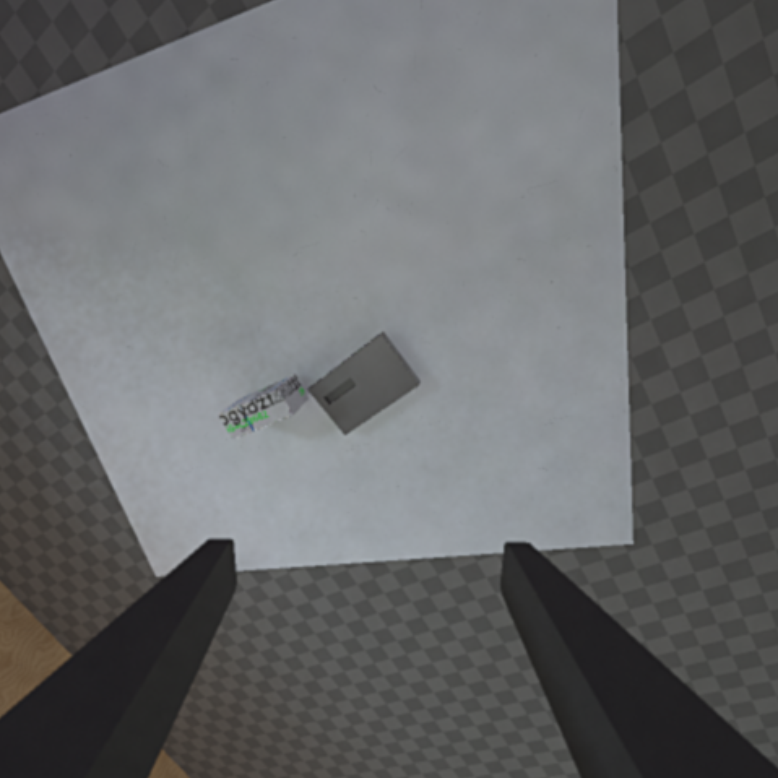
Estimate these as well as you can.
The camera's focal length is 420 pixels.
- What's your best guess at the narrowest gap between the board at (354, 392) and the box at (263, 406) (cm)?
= 0.7
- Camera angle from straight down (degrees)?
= 19
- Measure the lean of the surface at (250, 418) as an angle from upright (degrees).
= 90
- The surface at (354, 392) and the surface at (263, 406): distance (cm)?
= 7.2
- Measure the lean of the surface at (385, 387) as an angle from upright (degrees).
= 90
